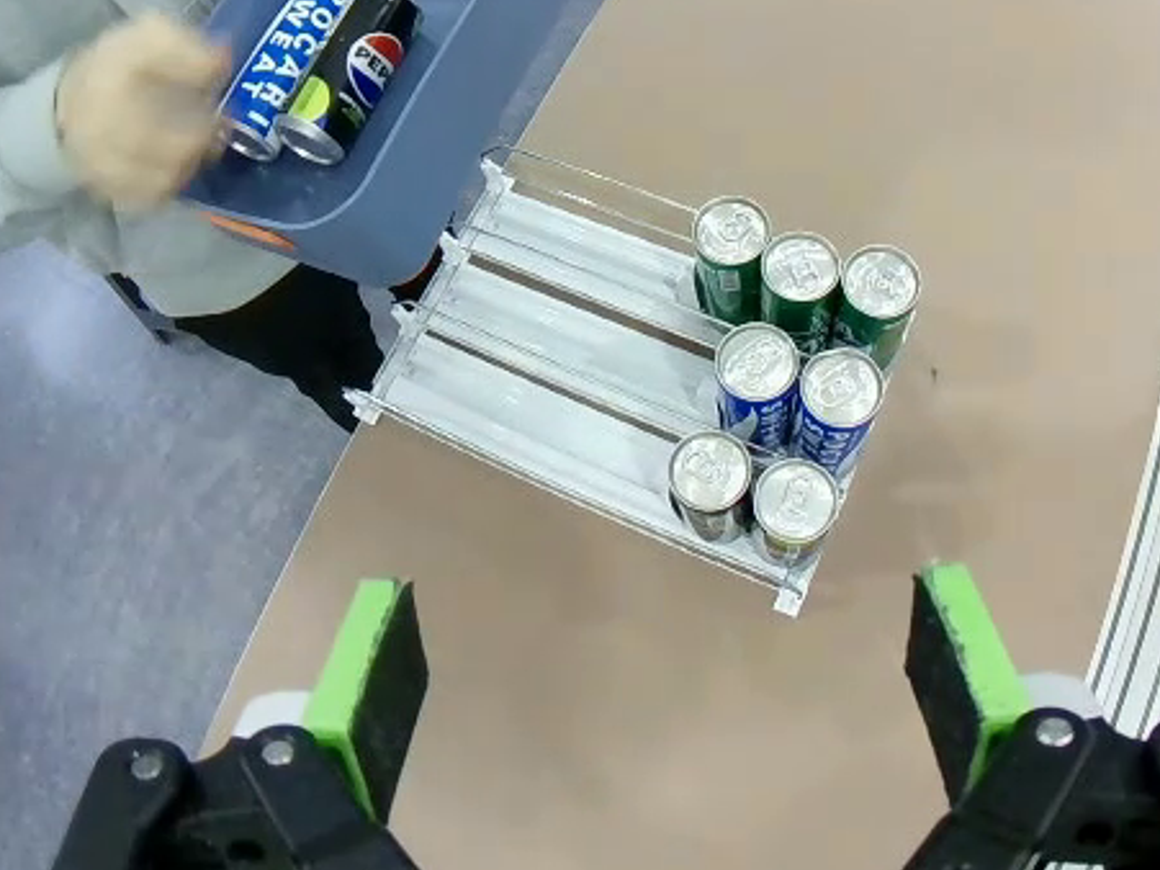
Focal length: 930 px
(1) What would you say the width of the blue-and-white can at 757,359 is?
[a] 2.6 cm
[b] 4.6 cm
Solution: b
